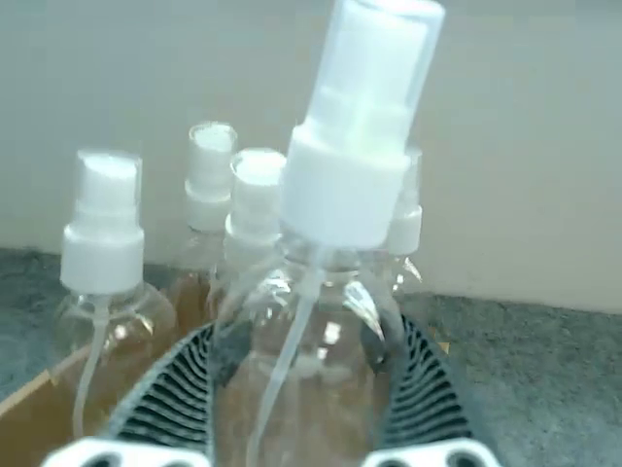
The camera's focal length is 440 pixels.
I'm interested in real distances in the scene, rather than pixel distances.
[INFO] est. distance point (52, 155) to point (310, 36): 209 millimeters
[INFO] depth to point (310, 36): 269 millimeters
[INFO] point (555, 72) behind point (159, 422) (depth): 178 millimeters
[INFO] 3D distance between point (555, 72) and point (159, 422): 279 millimeters
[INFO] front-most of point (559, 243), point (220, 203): point (220, 203)
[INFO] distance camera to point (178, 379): 94 millimeters
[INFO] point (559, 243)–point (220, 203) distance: 251 millimeters
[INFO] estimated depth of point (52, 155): 324 millimeters
